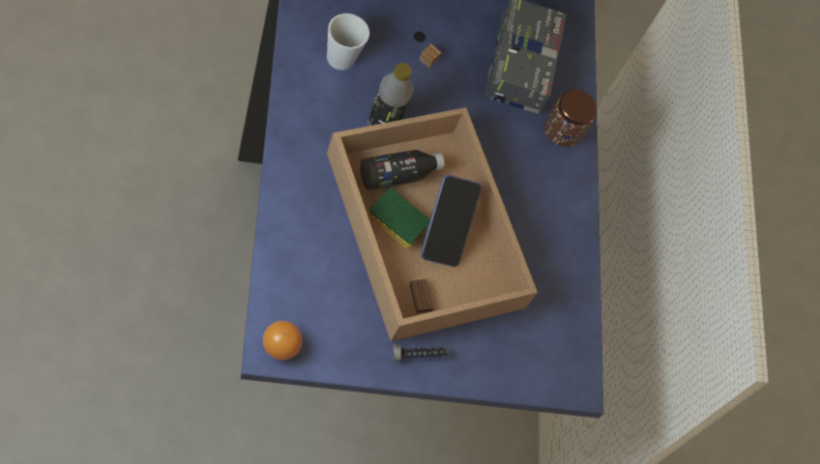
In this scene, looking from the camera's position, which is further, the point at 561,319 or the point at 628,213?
the point at 628,213

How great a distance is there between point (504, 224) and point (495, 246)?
68 millimetres

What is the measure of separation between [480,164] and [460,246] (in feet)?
0.52

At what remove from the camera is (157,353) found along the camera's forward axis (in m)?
3.20

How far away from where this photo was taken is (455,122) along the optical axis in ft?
8.18

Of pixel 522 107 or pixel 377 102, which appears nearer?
pixel 377 102

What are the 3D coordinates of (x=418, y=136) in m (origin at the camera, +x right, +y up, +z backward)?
(0.015, 0.178, -2.497)

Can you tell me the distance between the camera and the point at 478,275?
2412mm

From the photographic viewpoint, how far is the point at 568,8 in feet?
8.91

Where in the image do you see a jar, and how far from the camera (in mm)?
(571,118), 2483 mm

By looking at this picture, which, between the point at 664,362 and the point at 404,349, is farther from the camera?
the point at 664,362

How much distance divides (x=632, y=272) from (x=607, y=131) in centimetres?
43.0

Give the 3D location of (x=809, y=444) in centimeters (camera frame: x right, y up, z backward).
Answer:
(103.4, -54.9, -346.2)

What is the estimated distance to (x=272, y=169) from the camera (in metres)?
2.42

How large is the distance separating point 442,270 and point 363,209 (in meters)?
0.19

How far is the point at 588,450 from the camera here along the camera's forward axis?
2.93m

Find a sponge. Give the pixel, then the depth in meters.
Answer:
[398, 218], 2.397 meters

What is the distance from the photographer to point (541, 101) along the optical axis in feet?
8.37

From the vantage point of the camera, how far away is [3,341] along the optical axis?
3.14m
